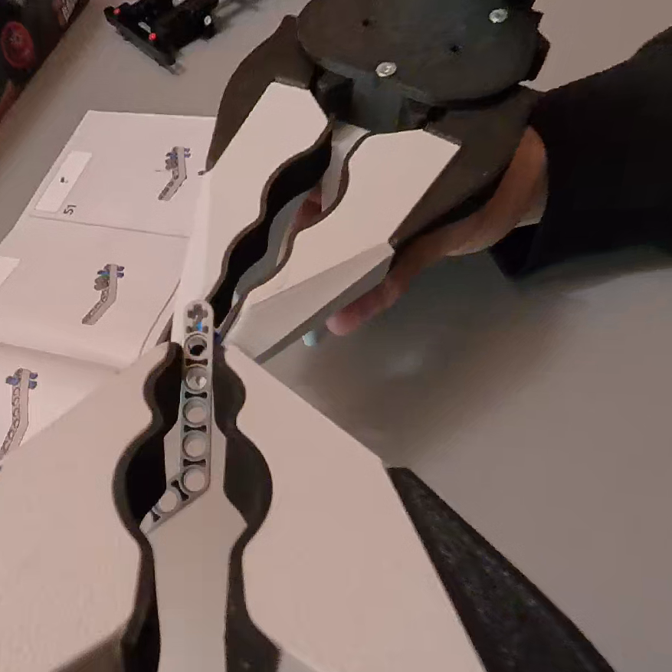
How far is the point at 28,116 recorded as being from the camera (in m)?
0.41

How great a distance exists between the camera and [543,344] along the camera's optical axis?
296mm

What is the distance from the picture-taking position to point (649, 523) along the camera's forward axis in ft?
0.82

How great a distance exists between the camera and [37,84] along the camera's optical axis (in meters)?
0.43

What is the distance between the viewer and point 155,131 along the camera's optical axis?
0.39 metres

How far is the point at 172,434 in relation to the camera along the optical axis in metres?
0.21

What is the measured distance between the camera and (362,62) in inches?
8.34

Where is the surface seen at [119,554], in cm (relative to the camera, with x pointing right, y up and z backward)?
(-2.9, -2.9, -7.4)

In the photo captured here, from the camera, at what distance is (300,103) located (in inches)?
8.13

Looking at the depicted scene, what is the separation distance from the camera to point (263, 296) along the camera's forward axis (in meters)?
0.17
